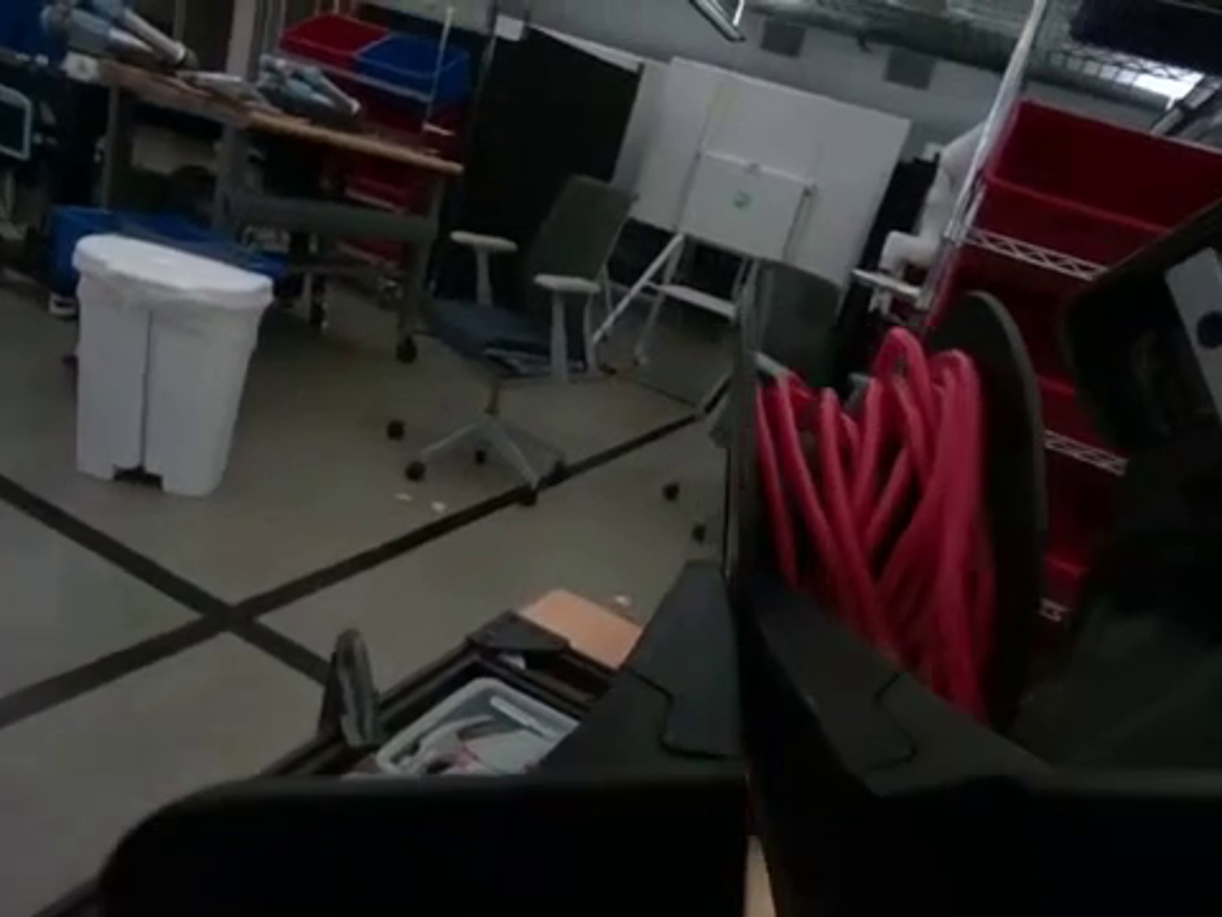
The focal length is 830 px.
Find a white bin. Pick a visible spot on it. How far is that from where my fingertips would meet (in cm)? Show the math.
Where the fingertips would meet: pixel (748, 609), depth ≈ 11.0 cm
White bin: pixel (171, 306), depth ≈ 204.5 cm
Forward = object depth - fingertip depth = 204.5 - 11.0 = 193.5 cm
Right of the fingertips ≈ -126.2 cm
Down from the fingertips ≈ -41.6 cm
Distance = √(forward² + right² + down²) = √(193.5² + (-126.2)² + (-41.6)²) = 234.7 cm
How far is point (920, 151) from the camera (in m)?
4.73
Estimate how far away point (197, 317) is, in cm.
206.7
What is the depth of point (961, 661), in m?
0.10
